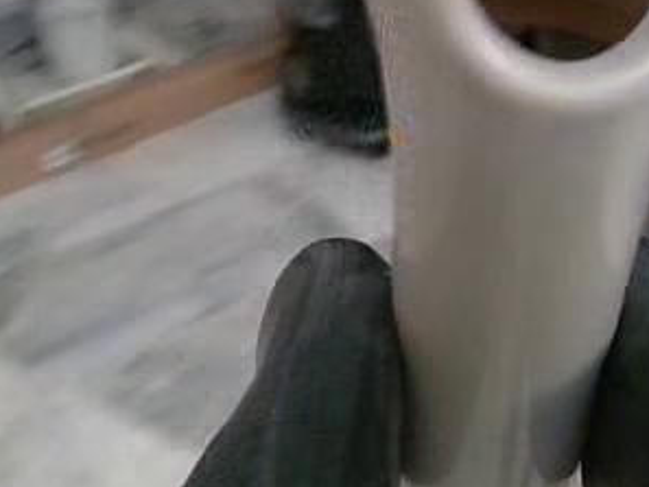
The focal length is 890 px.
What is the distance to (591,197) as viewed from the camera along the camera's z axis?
0.065 m

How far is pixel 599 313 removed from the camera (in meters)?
0.075

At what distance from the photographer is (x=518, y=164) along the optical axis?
0.063m

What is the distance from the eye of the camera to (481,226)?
6.7cm

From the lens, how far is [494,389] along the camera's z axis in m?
0.078

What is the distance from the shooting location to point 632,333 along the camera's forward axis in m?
0.079

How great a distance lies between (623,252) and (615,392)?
0.047 ft

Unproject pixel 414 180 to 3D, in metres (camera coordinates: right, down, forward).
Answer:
(0.007, -0.005, 0.070)

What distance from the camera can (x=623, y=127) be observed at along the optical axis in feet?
0.203

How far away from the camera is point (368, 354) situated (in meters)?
0.076

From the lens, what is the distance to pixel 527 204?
0.065 meters

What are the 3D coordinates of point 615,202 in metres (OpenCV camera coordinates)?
(0.022, -0.003, 0.066)

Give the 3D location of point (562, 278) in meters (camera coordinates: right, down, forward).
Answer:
(0.019, 0.003, 0.070)
